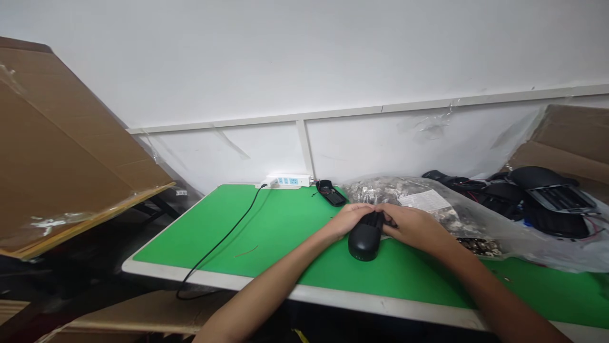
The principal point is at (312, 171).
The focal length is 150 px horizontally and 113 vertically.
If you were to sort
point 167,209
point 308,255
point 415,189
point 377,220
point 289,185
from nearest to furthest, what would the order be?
point 308,255
point 377,220
point 415,189
point 289,185
point 167,209

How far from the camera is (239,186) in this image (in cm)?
63.6

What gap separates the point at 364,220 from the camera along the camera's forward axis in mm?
341

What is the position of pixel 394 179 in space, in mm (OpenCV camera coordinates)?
(240, 33, 439)

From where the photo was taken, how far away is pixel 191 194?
0.886m

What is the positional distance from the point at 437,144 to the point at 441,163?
9.5 centimetres

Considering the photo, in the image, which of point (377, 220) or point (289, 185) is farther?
point (289, 185)

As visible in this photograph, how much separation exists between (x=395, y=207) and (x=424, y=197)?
13.4cm

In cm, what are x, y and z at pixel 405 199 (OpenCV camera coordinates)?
(23.6, 9.6, 38.3)

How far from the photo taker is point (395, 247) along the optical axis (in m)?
0.338

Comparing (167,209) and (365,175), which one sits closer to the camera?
(365,175)

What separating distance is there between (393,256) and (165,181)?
3.102 ft

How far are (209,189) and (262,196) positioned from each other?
0.424 metres

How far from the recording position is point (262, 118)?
448mm

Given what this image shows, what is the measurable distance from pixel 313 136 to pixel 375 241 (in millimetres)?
406

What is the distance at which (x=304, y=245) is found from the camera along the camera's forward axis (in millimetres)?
297

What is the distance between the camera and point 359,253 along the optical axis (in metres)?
0.292

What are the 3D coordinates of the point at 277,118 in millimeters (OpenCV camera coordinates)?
(-105, -205, 441)

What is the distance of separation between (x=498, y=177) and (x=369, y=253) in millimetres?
450

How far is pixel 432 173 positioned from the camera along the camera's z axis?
1.668 ft

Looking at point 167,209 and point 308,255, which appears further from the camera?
point 167,209

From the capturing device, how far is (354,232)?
318 mm

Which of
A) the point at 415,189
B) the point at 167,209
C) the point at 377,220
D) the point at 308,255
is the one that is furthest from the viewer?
the point at 167,209
